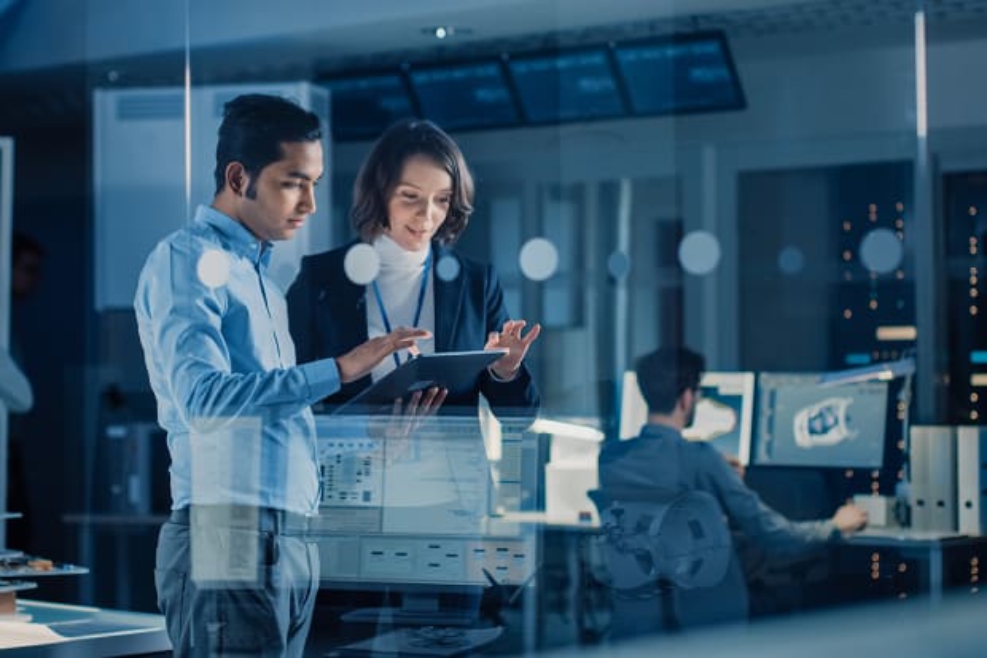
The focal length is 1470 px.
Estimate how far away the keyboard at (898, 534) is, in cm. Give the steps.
Endpoints: (855, 532), (966, 537)
Real span ≈ 36.2 cm
Apparent span = √((966 − 855)² + (537 − 532)²) = 111 px
Depth = focal length × real span ÷ apparent span = 1470 × 36.2 ÷ 111 = 479.4 cm
